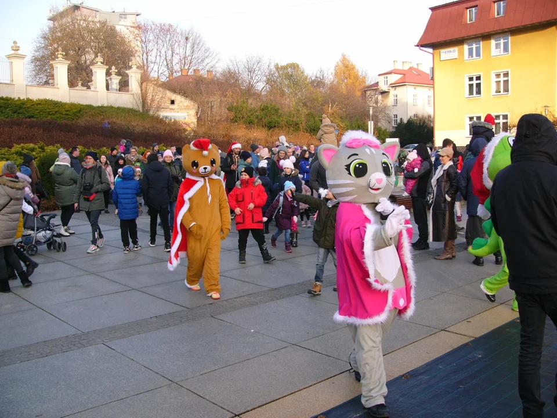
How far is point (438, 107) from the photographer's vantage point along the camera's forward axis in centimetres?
4284

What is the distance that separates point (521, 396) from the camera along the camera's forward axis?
11.8 feet

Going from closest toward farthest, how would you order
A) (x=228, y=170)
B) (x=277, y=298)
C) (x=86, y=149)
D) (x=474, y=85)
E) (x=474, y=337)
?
(x=474, y=337) → (x=277, y=298) → (x=228, y=170) → (x=86, y=149) → (x=474, y=85)

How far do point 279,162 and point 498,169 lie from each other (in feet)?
22.0

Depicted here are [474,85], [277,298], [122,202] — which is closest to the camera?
[277,298]

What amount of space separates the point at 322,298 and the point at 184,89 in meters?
37.8

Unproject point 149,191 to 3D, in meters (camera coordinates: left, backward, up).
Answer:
(2.40, -10.04, 0.33)

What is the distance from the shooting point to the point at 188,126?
32.5 m

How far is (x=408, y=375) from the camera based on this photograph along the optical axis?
4562 mm

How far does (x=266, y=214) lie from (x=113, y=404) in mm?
6206

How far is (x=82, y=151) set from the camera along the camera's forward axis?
1858 cm

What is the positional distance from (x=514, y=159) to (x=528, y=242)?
616 millimetres

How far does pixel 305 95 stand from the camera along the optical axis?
161 feet

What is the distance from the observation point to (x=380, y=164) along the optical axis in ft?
13.6

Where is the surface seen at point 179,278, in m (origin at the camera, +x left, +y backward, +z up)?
(1.51, -8.20, -1.06)

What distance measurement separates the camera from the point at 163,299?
7055 millimetres

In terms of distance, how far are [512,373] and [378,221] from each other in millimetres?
1808

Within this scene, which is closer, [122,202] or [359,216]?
[359,216]

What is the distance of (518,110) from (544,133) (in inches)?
1522

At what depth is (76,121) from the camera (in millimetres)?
27797

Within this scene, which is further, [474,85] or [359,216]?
[474,85]

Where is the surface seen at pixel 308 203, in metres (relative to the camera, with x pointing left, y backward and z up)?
(-0.34, -6.00, 0.06)

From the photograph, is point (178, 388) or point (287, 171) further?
point (287, 171)
